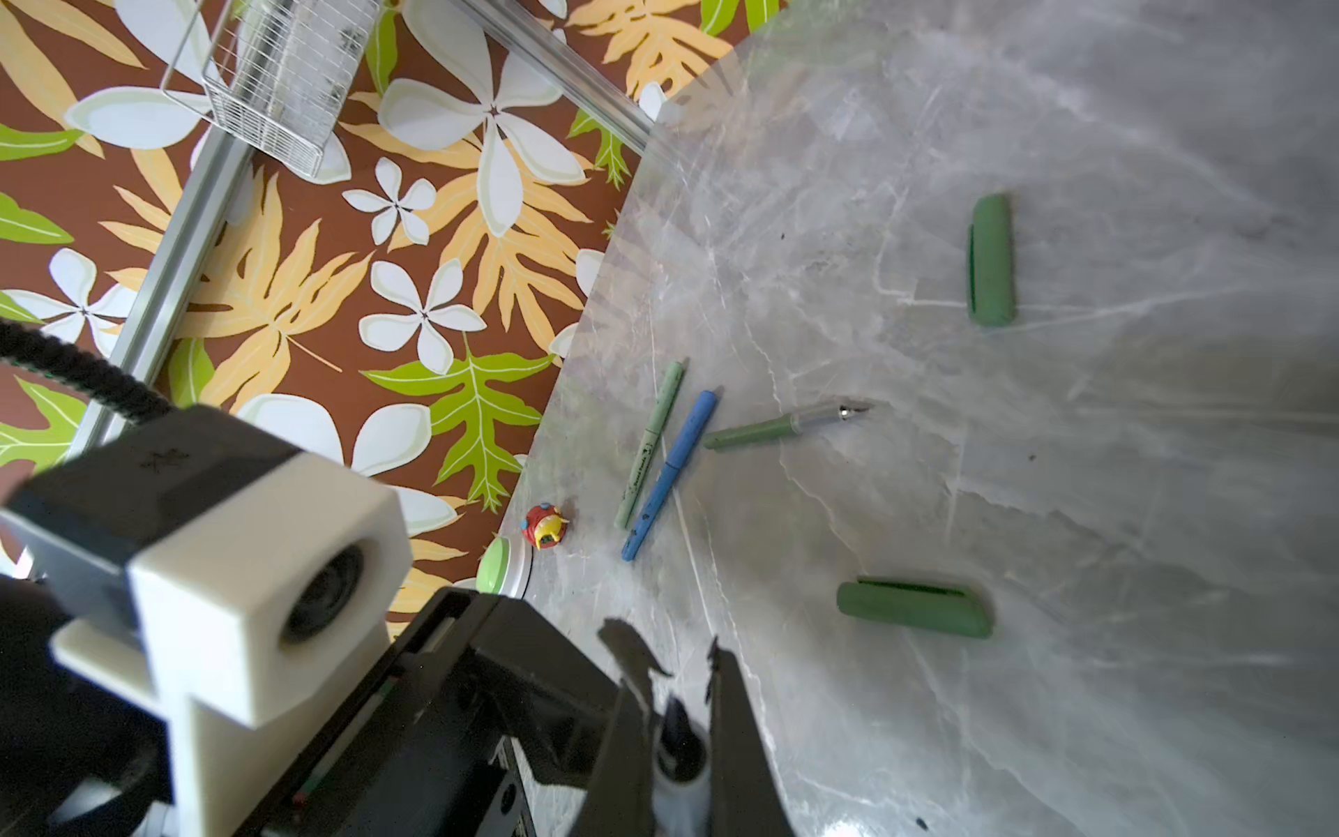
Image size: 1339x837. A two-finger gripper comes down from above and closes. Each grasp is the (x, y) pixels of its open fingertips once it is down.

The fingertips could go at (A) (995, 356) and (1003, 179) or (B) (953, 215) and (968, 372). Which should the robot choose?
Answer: A

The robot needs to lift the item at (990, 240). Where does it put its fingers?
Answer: [[976, 195], [1005, 351]]

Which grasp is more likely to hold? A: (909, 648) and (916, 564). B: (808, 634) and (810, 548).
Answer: A

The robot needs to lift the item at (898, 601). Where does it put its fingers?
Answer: [[911, 659], [914, 555]]

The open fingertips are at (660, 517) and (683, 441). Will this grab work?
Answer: No

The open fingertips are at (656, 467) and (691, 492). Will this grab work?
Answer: Yes

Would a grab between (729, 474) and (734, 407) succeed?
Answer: Yes

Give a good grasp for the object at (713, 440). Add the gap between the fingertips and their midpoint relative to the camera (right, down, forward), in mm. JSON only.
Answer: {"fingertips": [[770, 457], [775, 407]], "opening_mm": 30, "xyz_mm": [63, 9, 285]}

